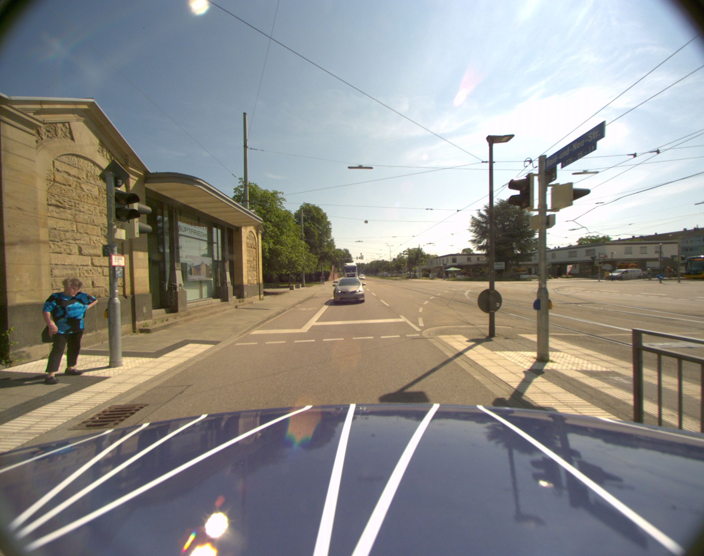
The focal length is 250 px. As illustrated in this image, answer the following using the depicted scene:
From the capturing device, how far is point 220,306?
1084cm

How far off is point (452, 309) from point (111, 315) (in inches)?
452

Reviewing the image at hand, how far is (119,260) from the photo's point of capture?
6.13m

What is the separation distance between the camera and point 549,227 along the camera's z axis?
399cm

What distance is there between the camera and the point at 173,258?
8.79 metres

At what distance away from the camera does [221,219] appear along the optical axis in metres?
10.9

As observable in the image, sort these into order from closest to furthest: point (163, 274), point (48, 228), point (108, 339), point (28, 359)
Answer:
point (28, 359), point (48, 228), point (108, 339), point (163, 274)

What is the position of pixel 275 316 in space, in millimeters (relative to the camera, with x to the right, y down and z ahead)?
(-3284, 1489, 10365)

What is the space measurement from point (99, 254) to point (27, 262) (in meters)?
1.26

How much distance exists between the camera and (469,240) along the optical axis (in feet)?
204

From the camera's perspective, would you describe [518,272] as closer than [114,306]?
No

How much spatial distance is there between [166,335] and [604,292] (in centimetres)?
2618

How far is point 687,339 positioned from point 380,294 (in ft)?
50.1

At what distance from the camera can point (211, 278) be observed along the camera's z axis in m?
11.2

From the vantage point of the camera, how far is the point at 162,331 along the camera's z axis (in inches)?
278

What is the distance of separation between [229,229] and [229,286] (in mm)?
2843

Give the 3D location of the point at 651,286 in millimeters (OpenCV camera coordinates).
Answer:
(29035, 501, 24039)

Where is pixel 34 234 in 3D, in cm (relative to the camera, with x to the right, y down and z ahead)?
(-592, -85, 459)

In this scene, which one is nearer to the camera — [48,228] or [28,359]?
[28,359]

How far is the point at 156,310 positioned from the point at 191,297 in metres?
2.67

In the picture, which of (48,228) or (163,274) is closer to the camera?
(48,228)

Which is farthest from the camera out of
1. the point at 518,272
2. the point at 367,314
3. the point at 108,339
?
the point at 518,272

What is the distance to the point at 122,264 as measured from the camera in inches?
245
